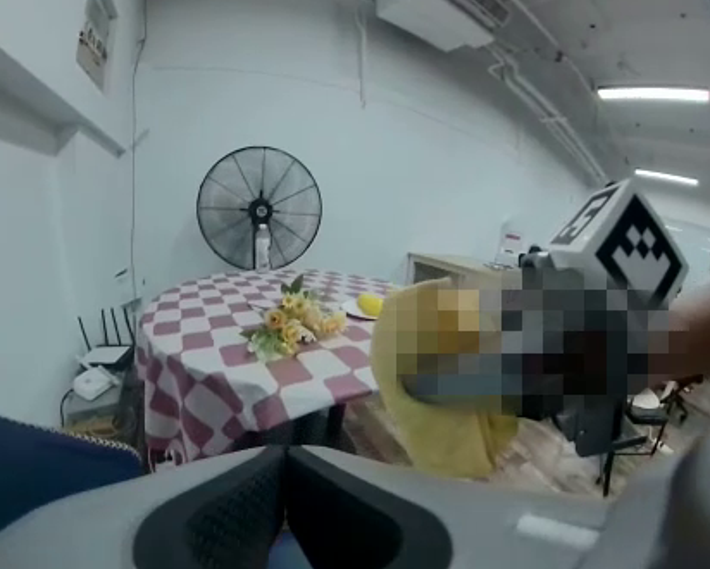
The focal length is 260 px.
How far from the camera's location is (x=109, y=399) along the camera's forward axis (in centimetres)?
64.0

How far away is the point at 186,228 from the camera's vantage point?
1664 millimetres

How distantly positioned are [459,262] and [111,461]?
274.0 centimetres

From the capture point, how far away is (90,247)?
3.098 ft

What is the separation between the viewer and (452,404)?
0.530 ft

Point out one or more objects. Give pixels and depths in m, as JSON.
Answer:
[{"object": "standing fan", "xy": [259, 209], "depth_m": 1.600}]

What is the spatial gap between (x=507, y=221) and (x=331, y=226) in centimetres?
282.4

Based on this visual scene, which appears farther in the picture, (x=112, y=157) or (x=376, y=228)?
(x=376, y=228)

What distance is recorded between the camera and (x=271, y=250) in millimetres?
1721

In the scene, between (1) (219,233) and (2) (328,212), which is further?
(2) (328,212)

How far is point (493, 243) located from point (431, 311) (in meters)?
4.04

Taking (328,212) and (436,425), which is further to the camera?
(328,212)

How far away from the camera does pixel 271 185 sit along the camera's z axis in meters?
1.60

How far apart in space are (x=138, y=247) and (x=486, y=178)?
385.3cm

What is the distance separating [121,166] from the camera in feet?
4.19

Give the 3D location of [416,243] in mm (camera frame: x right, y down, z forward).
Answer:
(659, -436, 2889)

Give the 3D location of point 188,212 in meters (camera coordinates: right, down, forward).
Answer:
(-1.186, -0.570, 1.650)

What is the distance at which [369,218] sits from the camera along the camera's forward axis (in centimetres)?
250.1
